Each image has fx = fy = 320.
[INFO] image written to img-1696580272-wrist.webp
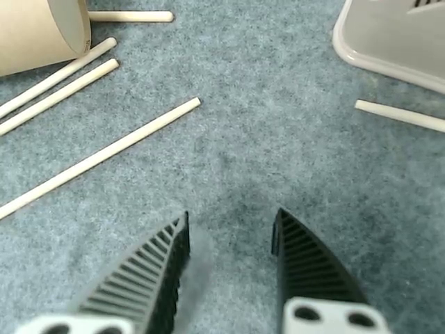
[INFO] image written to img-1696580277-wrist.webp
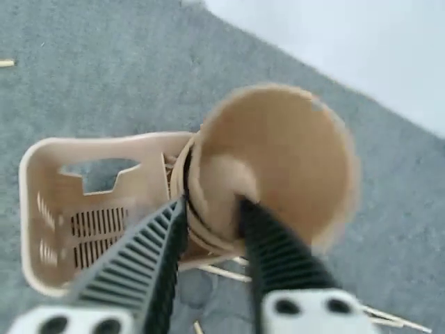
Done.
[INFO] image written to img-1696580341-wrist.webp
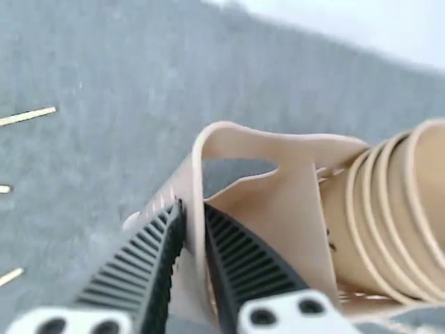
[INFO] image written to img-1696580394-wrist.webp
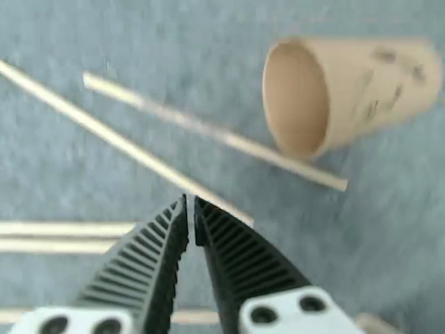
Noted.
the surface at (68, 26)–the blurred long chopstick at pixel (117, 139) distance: 0.085 m
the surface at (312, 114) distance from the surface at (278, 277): 0.162 m
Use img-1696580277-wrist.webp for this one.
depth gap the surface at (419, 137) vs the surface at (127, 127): 0.130 m
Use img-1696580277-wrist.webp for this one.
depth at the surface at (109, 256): 0.095 m
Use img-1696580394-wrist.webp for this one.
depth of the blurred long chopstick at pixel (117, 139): 0.232 m
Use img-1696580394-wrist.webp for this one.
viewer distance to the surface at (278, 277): 0.088 m
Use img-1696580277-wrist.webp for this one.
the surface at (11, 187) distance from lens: 0.271 m
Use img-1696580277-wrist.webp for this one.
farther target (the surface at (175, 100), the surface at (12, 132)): the surface at (175, 100)
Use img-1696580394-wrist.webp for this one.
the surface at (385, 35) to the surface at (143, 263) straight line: 0.244 m
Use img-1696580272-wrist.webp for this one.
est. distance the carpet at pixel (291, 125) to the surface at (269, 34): 0.052 m
